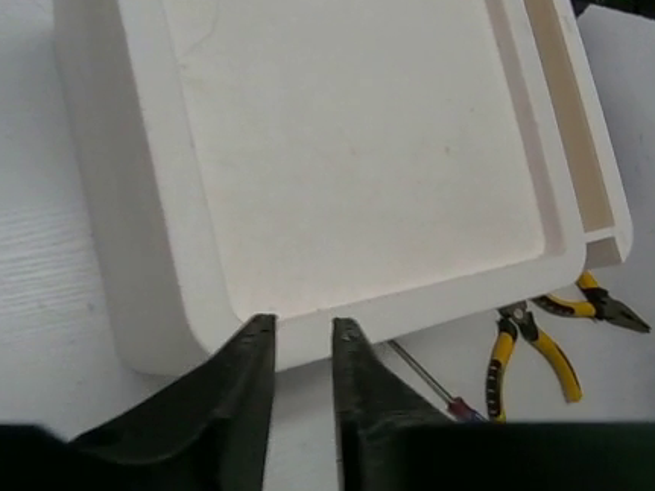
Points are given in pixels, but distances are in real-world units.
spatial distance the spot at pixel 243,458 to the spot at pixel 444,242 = 180 millimeters.
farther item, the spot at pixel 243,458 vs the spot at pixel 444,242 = The spot at pixel 444,242.
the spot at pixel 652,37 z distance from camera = 722 millimeters.
